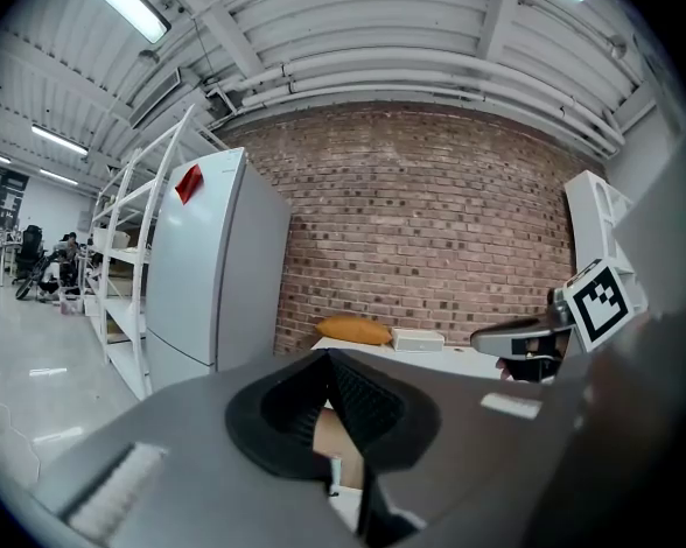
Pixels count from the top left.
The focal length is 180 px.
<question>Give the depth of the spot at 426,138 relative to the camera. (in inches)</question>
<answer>39.9 inches</answer>
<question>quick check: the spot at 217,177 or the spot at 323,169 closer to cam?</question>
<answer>The spot at 217,177</answer>
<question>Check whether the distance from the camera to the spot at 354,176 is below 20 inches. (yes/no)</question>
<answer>No</answer>
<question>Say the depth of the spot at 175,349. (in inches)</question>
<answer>20.2 inches</answer>
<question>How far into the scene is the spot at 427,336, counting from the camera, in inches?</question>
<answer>33.2 inches</answer>
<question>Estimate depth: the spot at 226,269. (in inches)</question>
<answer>22.7 inches</answer>
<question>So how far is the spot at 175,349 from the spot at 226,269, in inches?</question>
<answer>16.5 inches</answer>
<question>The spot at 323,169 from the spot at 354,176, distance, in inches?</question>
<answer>9.1 inches</answer>
